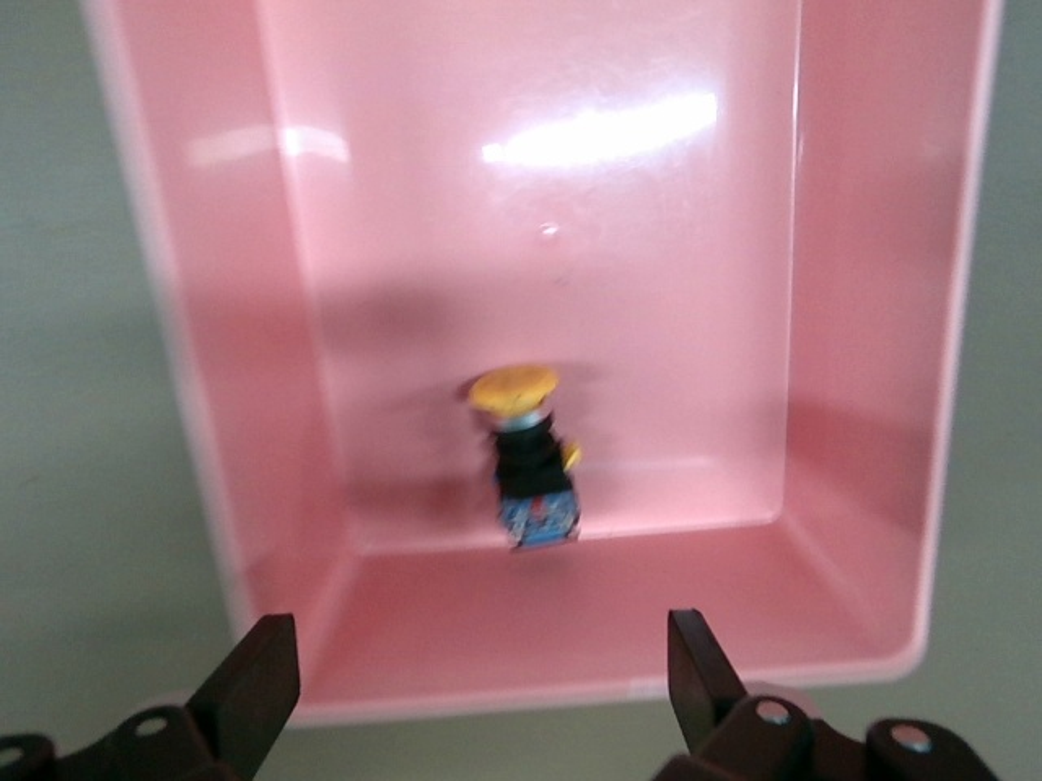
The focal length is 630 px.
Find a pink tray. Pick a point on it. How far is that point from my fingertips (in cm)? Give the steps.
Where the fingertips would meet: at (483, 622), depth ≈ 16.4 cm
Pink tray: at (700, 207), depth ≈ 27.6 cm
Ahead = object depth - fingertip depth = 27.6 - 16.4 = 11.2 cm
Right of the fingertips ≈ 8.8 cm
Down from the fingertips ≈ -14.1 cm
Straight-line distance = √(ahead² + right² + down²) = √(11.2² + 8.8² + (-14.1)²) = 20.0 cm
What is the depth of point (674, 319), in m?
0.29
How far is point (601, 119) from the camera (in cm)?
26.6
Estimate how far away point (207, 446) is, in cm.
21.5
